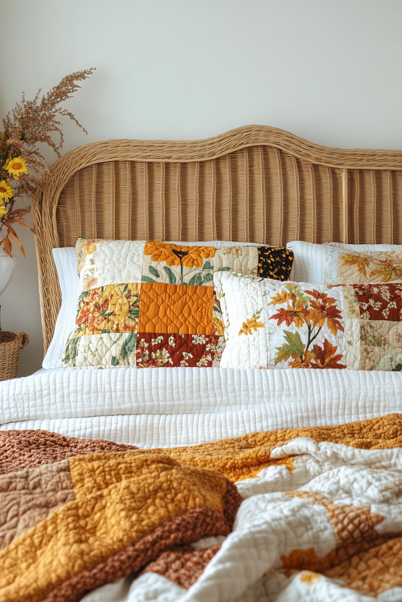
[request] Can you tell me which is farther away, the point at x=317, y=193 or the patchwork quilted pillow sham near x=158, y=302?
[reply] The point at x=317, y=193.
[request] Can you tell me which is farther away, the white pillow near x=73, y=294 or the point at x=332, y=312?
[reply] The white pillow near x=73, y=294.
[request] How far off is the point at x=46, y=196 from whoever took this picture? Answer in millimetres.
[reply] 2273 mm.
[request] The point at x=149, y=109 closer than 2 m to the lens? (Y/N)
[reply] N.
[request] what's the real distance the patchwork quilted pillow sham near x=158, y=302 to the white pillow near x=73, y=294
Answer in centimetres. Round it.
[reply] 41 cm.
